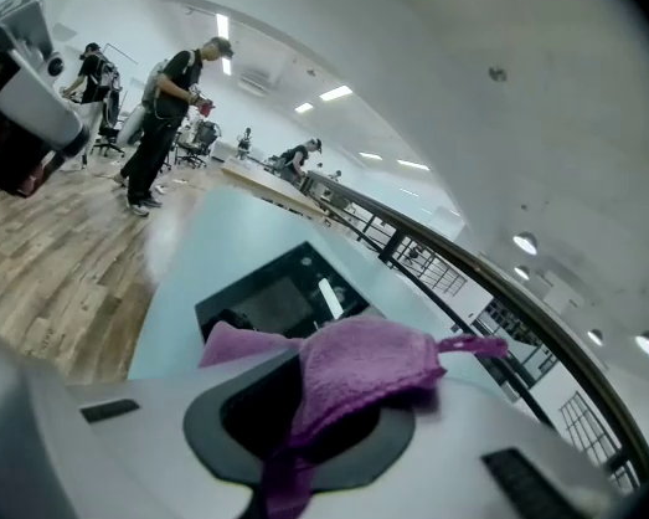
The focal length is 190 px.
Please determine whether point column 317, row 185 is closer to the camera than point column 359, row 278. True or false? false
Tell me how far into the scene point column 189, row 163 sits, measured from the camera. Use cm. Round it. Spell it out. three hundred forty-three centimetres
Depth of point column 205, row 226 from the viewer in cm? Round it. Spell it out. thirty centimetres
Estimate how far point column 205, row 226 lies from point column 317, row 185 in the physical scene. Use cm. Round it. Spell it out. one hundred ninety-seven centimetres
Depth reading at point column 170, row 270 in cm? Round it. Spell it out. eighteen centimetres
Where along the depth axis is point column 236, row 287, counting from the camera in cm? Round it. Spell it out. fifteen centimetres
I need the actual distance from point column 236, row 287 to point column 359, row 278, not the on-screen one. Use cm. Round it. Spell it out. forty-two centimetres
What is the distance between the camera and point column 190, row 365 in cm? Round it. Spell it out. eleven centimetres
